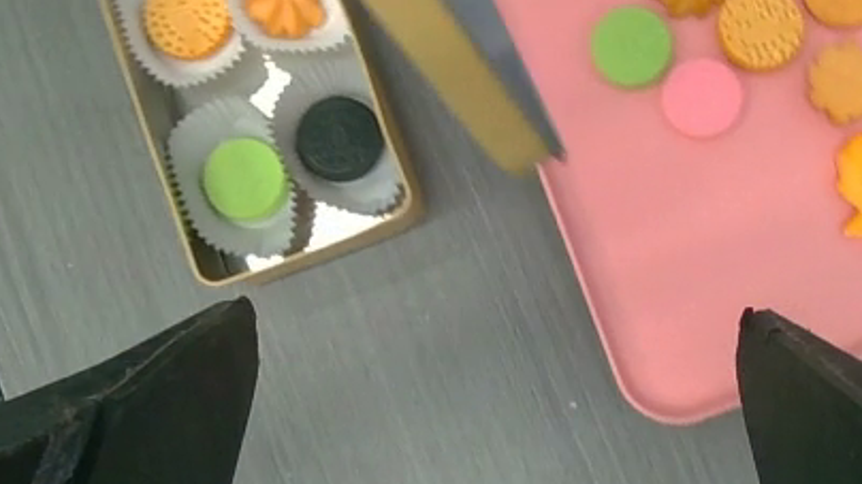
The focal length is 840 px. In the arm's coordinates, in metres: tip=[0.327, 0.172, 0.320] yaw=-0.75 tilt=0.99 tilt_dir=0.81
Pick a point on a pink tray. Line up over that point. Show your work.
Pink tray: pixel (688, 231)
Going straight down, the gripper lands at: (497, 328)
Error right in the picture ≈ 0.103 m
Error up in the picture ≈ 0.052 m
Picture right, in the arm's axes = (cos(yaw), sin(yaw)) = (cos(-0.75), sin(-0.75)) = (0.732, -0.682)
Picture up, in the arm's axes = (-sin(yaw), cos(yaw)) = (0.682, 0.732)
Move = error right × picture right + error up × picture up = 0.103 × (0.732, -0.682) + 0.052 × (0.682, 0.732) = (0.111, -0.032) m
Goal = tip + move = (0.327, 0.172) + (0.111, -0.032) = (0.438, 0.140) m
Length of the move = √(0.111² + (-0.032)²) = 0.116 m
Lined up before the move (within 0.02 m)? 0.116 ≥ 0.02, so no
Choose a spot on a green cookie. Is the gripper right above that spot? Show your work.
Green cookie: pixel (630, 39)
Going straight down, the gripper lands at: (497, 328)
Error right in the picture ≈ 0.071 m
Error up in the picture ≈ 0.157 m
Picture right, in the arm's axes = (cos(yaw), sin(yaw)) = (cos(-0.75), sin(-0.75)) = (0.732, -0.682)
Picture up, in the arm's axes = (-sin(yaw), cos(yaw)) = (0.682, 0.732)
Move = error right × picture right + error up × picture up = 0.071 × (0.732, -0.682) + 0.157 × (0.682, 0.732) = (0.159, 0.067) m
Goal = tip + move = (0.327, 0.172) + (0.159, 0.067) = (0.486, 0.239) m
Length of the move = √(0.159² + 0.067²) = 0.173 m
Lined up (within 0.02 m)? 0.173 ≥ 0.02, so no
